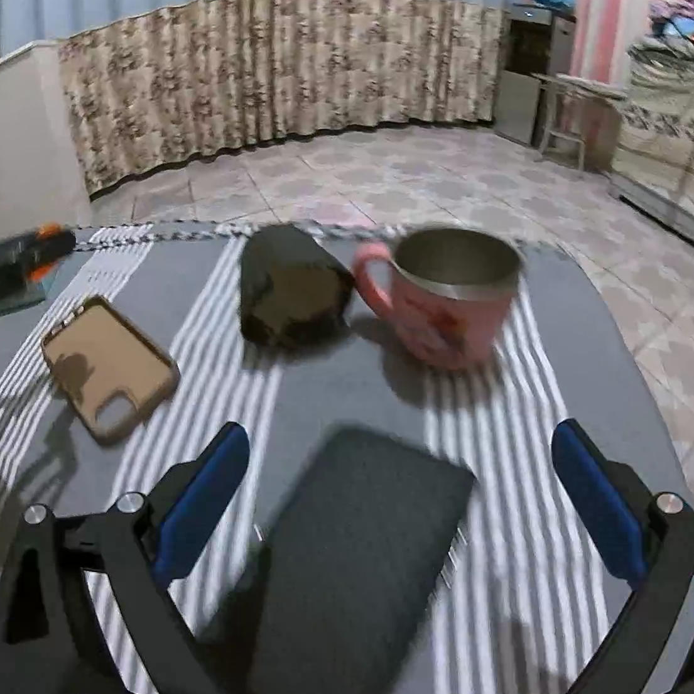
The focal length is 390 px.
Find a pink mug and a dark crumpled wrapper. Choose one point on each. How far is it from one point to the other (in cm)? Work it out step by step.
Pink mug: at (447, 301), depth: about 19.3 cm
Dark crumpled wrapper: at (290, 288), depth: about 22.8 cm
Gap in the image plane: about 9.0 cm
Depth gap = 22.8 - 19.3 = 3.5 cm
Straight-line distance = sqrt(gap in the image plane^2 + depth gap^2) = sqrt(9.0^2 + 3.5^2) = 9.7 cm
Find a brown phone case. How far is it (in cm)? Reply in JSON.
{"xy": [108, 367], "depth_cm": 21.5}
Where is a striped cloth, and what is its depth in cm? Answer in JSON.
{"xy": [497, 464], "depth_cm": 19.1}
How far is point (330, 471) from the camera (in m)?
0.168
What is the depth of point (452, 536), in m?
0.147
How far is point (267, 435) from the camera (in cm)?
19.7
